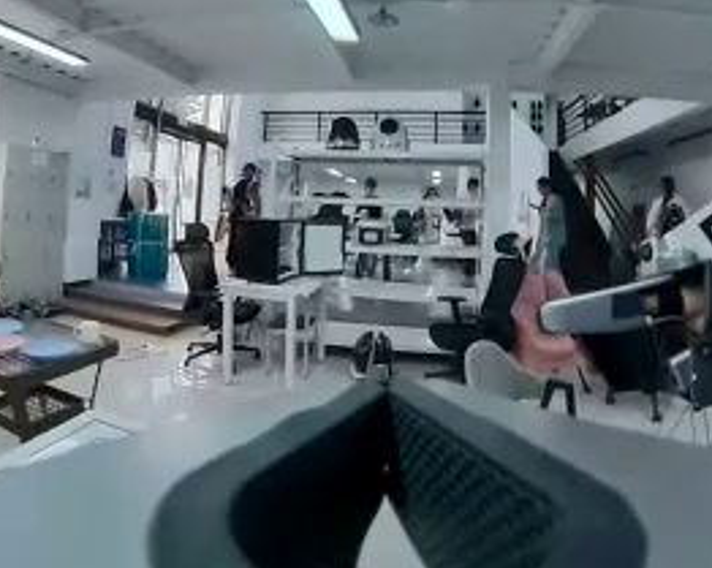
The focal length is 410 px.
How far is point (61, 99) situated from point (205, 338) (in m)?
3.48

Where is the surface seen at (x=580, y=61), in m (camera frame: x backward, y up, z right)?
(-3.260, 2.087, 2.208)

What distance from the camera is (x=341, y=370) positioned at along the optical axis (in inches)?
136.00

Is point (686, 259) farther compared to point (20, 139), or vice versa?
point (20, 139)

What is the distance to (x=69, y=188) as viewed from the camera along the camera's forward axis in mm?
4230

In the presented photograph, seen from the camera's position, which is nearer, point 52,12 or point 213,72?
point 52,12

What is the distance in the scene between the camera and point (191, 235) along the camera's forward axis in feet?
10.83

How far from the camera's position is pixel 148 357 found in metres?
3.30

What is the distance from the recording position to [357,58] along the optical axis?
141.29 inches

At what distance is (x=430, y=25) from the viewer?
9.188ft

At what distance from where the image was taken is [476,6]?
7.946ft

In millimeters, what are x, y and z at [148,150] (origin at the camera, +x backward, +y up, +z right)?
(-4949, 1653, -2787)

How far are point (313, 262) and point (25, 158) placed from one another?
129.18 inches

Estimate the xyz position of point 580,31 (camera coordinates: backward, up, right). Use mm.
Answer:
(-2363, 1781, 1658)

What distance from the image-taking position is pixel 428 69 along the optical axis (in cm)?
355.5

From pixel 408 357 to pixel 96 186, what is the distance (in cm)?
432.0

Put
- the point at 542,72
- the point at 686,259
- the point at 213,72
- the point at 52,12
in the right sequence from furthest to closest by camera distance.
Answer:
the point at 213,72, the point at 542,72, the point at 52,12, the point at 686,259

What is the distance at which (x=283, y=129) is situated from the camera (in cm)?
486.8

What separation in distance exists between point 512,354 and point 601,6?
98.34 inches

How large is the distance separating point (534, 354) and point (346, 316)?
1.70m

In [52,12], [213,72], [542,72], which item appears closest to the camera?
[52,12]

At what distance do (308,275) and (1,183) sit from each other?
3268mm
